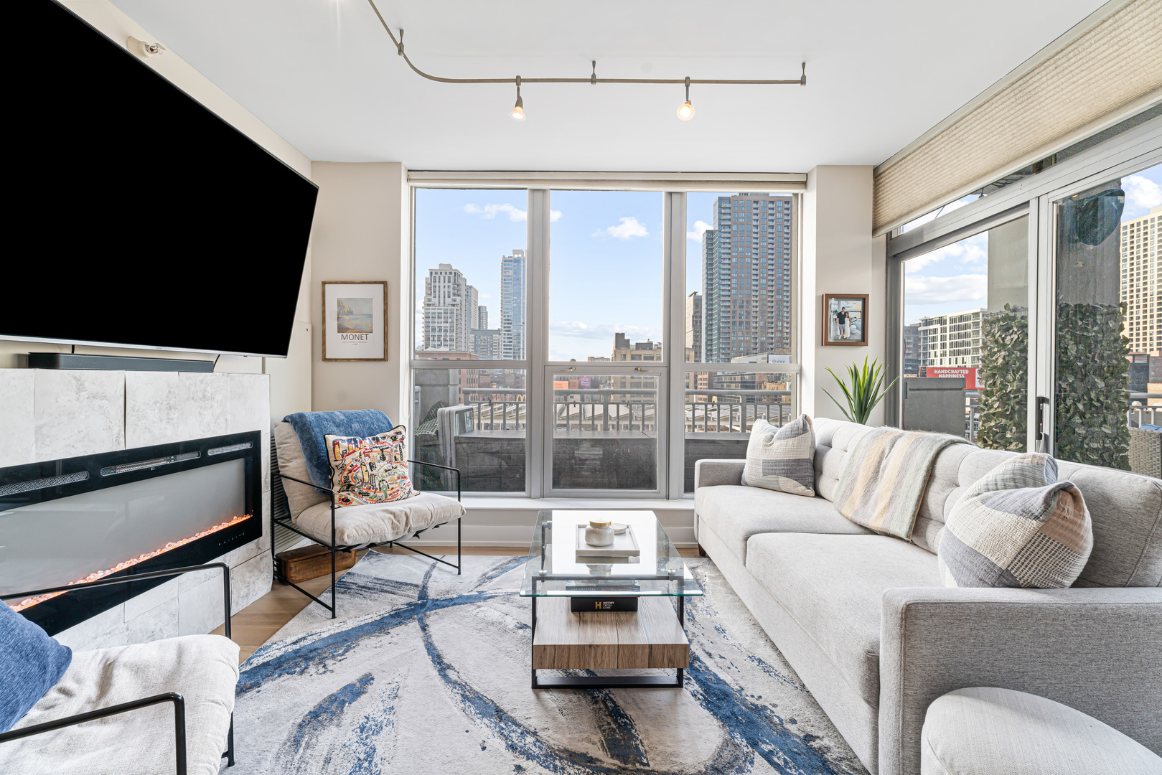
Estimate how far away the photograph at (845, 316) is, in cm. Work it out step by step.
Edges: (845, 294), (845, 345)
Actual span ≈ 35.4 cm
Span in the image = 345 − 294 = 51 px
Focal length ≈ 520 px
Distance = focal length × actual span / span in the image = 520 × 35.4 / 51 = 360.9 cm
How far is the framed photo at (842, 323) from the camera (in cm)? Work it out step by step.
Edges: (844, 294), (844, 345)
Actual span ≈ 35.2 cm
Span in the image = 345 − 294 = 51 px
Distance = focal length × actual span / span in the image = 520 × 35.2 / 51 = 358.9 cm
